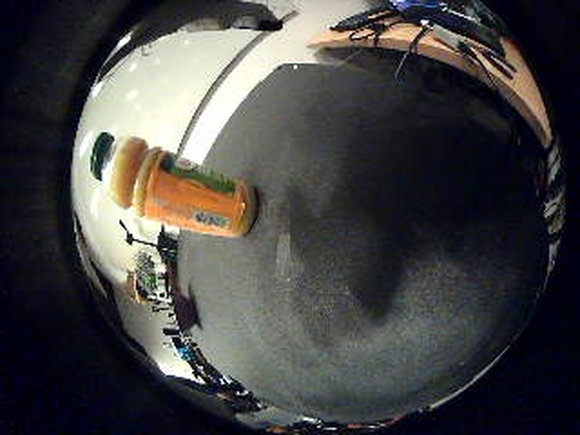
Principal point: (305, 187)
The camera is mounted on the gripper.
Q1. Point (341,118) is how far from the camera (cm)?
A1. Its depth is about 12.4 cm.

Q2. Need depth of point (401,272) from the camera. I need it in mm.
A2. It's roughly 60 mm from the lens.

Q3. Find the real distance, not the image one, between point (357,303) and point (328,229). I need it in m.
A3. Roughly 0.053 m in a straight line.

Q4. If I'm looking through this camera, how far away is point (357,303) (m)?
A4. Estimated at 0.066 m.

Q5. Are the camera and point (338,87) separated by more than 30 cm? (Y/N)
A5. N

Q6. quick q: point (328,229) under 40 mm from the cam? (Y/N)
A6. N

